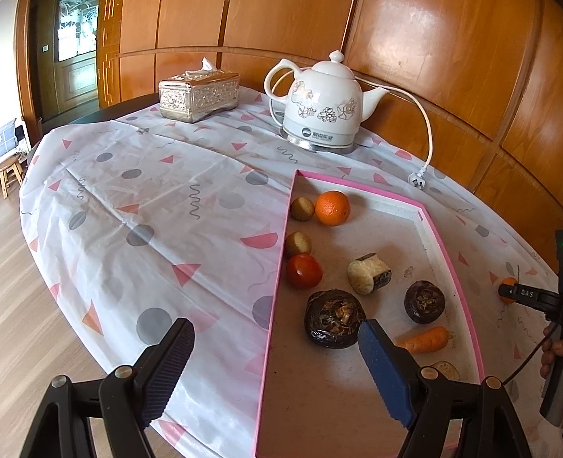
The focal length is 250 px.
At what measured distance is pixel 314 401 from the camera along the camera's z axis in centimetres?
13.5

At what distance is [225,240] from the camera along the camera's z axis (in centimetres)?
23.5

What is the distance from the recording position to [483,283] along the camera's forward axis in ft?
0.87

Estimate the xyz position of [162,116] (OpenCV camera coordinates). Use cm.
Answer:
(-27.7, -27.5, 49.9)

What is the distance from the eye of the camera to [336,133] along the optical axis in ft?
1.35

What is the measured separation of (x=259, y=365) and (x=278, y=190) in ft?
0.70

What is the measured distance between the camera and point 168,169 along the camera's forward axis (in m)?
0.32

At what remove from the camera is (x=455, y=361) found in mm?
165

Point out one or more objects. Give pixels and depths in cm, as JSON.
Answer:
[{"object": "tomato", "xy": [304, 271], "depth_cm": 19.2}, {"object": "carrot", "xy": [425, 340], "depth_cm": 16.4}, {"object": "silver tissue box", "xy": [197, 95], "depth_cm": 44.3}, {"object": "white electric kettle", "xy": [320, 107], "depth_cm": 38.3}]

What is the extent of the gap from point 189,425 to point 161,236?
0.560ft

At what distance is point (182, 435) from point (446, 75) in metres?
0.65

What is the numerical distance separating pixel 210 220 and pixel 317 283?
0.423 feet

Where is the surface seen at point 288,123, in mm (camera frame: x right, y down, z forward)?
(14, -200, 440)

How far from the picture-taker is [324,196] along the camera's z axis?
255mm

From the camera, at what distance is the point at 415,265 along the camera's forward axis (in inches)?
9.89

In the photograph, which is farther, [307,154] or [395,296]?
[307,154]

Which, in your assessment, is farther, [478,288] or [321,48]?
[321,48]

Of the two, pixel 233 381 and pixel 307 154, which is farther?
pixel 307 154
